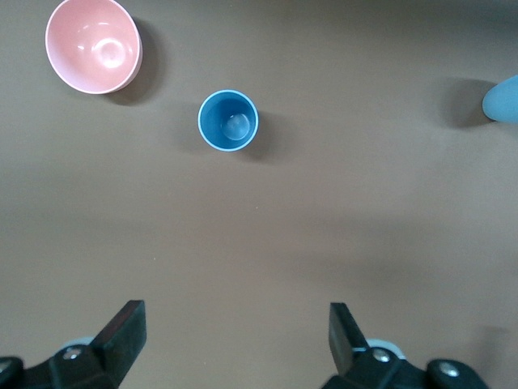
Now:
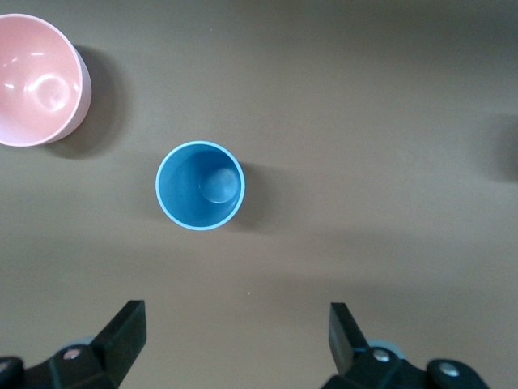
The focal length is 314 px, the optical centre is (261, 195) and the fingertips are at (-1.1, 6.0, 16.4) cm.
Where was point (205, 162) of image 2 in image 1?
[227, 108]
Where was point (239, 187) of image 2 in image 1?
[253, 123]
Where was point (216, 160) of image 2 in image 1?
[236, 106]
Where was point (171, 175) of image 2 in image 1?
[206, 115]
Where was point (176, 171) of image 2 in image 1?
[208, 113]
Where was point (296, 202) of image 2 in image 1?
[293, 140]
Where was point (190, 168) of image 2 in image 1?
[217, 112]
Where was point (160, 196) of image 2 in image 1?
[201, 128]
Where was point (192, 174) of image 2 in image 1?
[217, 117]
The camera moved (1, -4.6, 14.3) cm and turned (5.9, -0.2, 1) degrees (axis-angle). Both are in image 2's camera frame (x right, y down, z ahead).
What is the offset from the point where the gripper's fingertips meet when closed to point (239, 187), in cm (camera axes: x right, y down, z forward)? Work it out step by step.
In image 1: (253, 123)
Lens distortion: small
With the camera's turn undone = (253, 123) rotated by (-5.9, 0.2, -1) degrees = (253, 157)
Disparity in y = 157 - 187 = -30 px
Pixels from centre = 157 - 195 = -38 px
Depth = (focal length * move down - pixels from centre * move ahead) / disparity = (314 * (-4.6) - (-38) * 14.3) / (-30) = (-1444.4 - (-543.4)) / (-30) = -901 / (-30) = 30.0 cm
Right of the camera = (x - centre x) * depth / focal length = (239 - 261) * 30.0 / 314 = -2.1 cm
Down from the camera = (y - centre y) * depth / focal length = (187 - 195) * 30.0 / 314 = -0.8 cm
From the fingertips = (right, down, depth) - fingertips = (-2.1, -0.8, 30.0) - (-1.1, 6.0, 16.4) = (-1.0, -6.8, 13.6) cm
Between the fingers? no
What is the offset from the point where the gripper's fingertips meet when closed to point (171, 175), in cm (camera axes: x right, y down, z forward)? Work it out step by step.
In image 1: (206, 115)
Lens distortion: small
With the camera's turn undone = (206, 115) rotated by (-5.9, 0.2, -1) degrees = (207, 150)
Disparity in x = 207 - 171 = 36 px
Pixels from centre = 207 - 261 = -54 px
Depth = (focal length * move right - pixels from centre * move ahead) / disparity = (314 * 1 - (-54) * 14.3) / 36 = (314 - (-772.2)) / 36 = 1086.2 / 36 = 30.2 cm
Right of the camera = (x - centre x) * depth / focal length = (171 - 261) * 30.2 / 314 = -8.7 cm
Down from the camera = (y - centre y) * depth / focal length = (175 - 195) * 30.2 / 314 = -1.9 cm
From the fingertips = (right, down, depth) - fingertips = (-8.7, -1.9, 30.2) - (-1.1, 6.0, 16.4) = (-7.6, -7.9, 13.8) cm
Between the fingers? no
